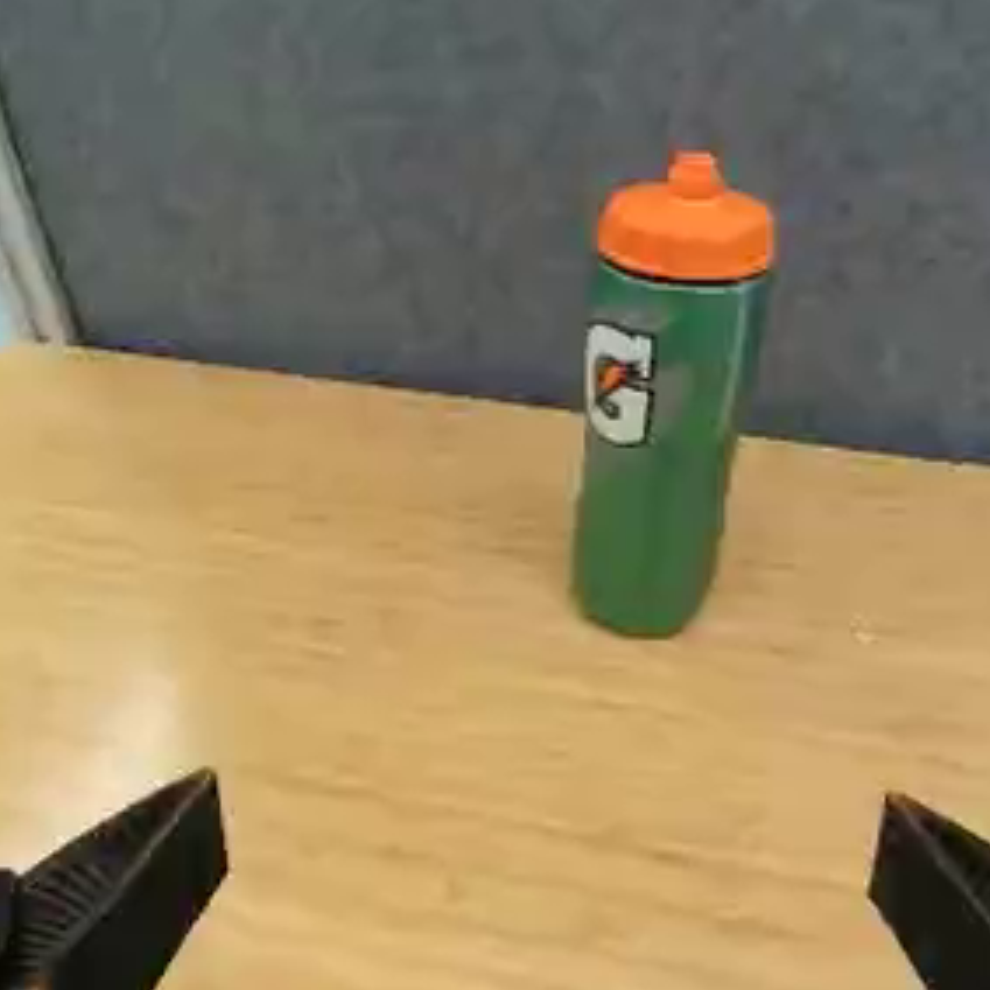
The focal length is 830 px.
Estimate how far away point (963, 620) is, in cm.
45.6
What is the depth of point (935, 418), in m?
0.590
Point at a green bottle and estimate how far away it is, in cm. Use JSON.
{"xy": [680, 285], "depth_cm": 31.3}
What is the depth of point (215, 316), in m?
0.646
